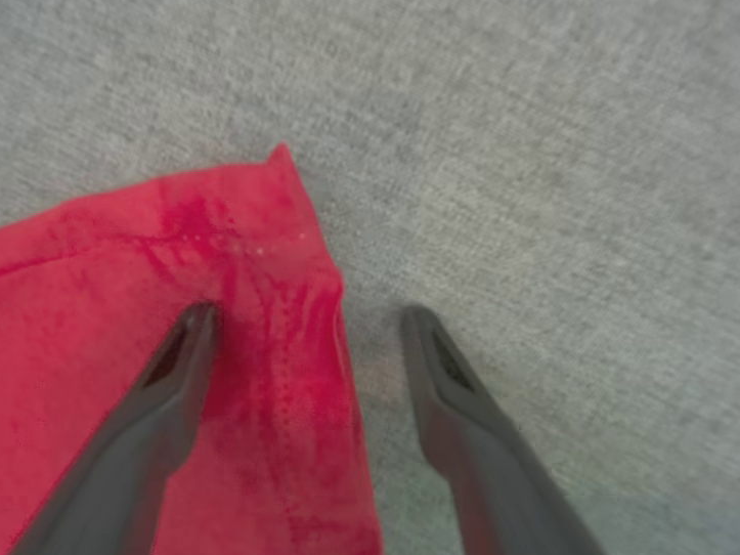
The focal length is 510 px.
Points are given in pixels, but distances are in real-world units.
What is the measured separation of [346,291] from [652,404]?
59mm

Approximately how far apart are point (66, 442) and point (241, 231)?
0.063m

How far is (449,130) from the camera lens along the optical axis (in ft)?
0.287

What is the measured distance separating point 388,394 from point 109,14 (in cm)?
8.6

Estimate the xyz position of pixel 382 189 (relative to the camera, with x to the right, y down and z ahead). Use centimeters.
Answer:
(0.2, -1.5, 8.9)

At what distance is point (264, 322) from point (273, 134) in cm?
3.5

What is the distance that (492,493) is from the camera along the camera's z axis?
0.237 feet

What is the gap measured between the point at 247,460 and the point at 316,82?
7.5 cm

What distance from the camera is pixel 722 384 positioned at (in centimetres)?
9.9

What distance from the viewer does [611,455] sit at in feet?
0.333

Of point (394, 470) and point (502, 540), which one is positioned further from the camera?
point (394, 470)

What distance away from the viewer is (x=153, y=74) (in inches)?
3.26

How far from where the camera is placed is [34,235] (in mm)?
88

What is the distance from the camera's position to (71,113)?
8.4cm

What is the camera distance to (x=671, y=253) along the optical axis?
93mm

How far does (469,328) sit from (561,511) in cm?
3.4

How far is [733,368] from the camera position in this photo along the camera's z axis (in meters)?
0.099

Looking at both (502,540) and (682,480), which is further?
(682,480)

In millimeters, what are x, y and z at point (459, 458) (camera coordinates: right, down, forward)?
(13, 27, 78)

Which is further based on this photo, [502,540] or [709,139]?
[709,139]

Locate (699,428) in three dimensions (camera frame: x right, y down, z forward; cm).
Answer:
(6.0, 2.8, 10.1)
